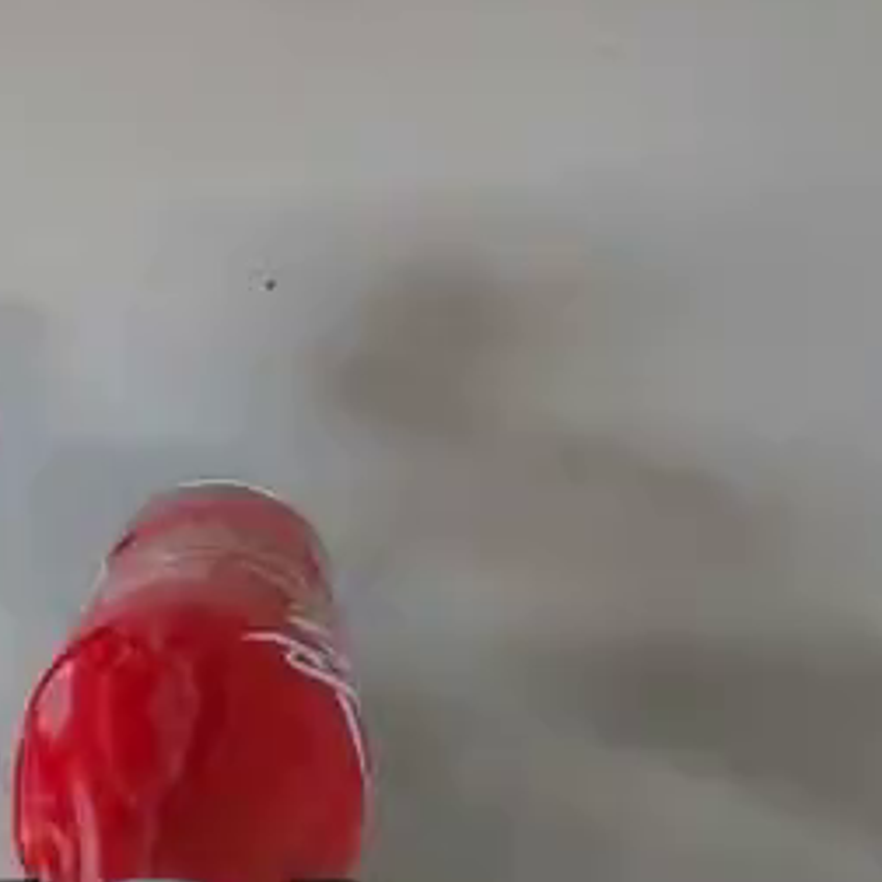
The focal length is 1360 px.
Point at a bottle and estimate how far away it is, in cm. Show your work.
Location: (190, 764)
Endpoints: (26, 865), (344, 877)
Apparent size = sqrt((344 - 26)**2 + (877 - 865)**2) = 318 px
Physical size ~ 3.8 cm
Depth = focal length * physical size / apparent size = 1360 * 3.8 / 318 = 16.3 cm
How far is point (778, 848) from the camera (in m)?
0.359
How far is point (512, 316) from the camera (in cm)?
41.9
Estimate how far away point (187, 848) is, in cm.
14.9
